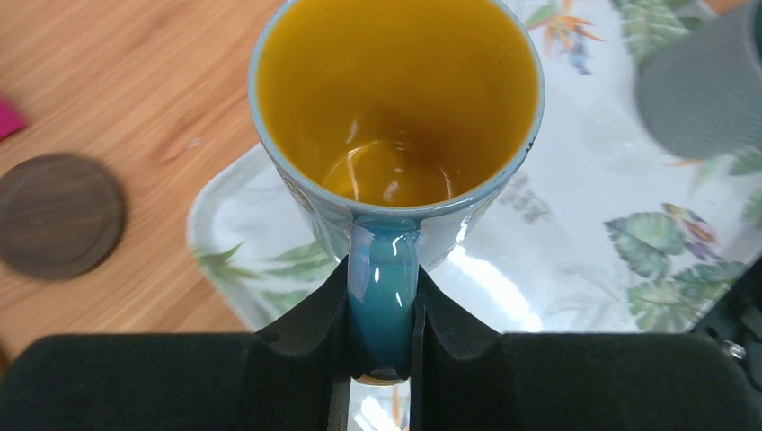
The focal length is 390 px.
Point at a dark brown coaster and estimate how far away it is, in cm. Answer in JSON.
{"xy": [62, 197], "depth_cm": 26.8}
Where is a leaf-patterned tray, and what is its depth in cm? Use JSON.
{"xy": [612, 242], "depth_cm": 30.3}
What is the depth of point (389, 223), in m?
0.102
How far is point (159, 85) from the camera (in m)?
0.291
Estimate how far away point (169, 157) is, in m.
0.285
